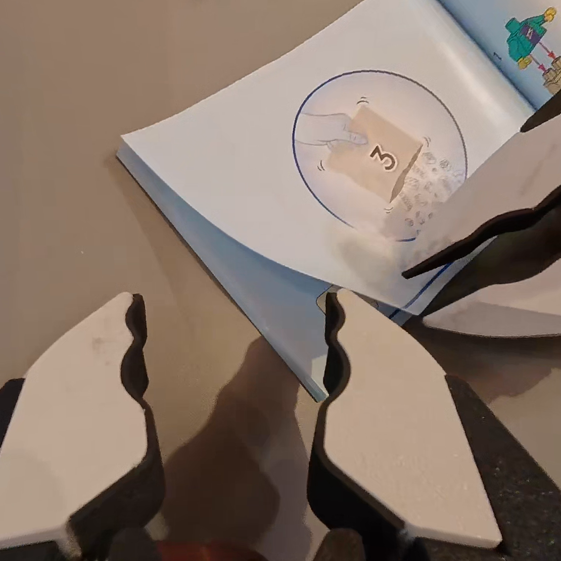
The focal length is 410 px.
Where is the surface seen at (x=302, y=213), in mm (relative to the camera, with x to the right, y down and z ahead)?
(8, -27, 180)

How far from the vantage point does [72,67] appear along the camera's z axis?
16.9cm

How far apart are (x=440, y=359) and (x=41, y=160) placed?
180 millimetres

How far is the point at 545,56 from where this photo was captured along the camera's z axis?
221mm

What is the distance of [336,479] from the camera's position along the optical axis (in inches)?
2.63

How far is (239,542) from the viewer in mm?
131

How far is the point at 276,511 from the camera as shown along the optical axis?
5.43 inches

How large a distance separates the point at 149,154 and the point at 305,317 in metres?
0.091

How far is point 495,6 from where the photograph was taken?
0.730 ft

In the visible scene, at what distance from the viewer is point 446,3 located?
0.237 metres

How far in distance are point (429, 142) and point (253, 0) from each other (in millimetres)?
108

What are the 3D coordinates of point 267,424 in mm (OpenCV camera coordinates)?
(-6, 55, 147)

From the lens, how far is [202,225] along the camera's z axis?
0.538 ft

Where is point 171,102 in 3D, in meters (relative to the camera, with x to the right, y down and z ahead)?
(-0.048, -0.074, 0.179)

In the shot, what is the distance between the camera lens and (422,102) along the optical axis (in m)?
0.219
